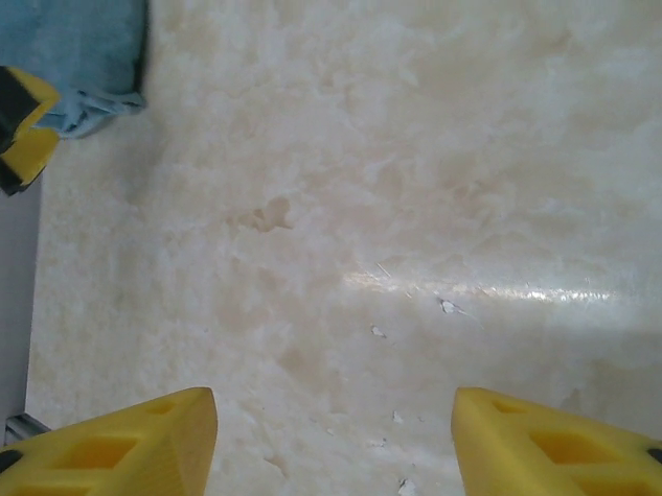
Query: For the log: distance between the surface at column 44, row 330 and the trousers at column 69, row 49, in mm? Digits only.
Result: 393
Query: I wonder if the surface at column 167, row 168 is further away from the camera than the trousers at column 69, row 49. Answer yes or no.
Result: No
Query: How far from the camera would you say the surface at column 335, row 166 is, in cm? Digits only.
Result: 29.7
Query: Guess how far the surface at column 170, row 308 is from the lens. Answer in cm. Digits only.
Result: 40.7
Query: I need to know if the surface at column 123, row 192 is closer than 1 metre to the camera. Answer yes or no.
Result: Yes
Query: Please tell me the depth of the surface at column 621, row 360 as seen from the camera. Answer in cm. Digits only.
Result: 18.8
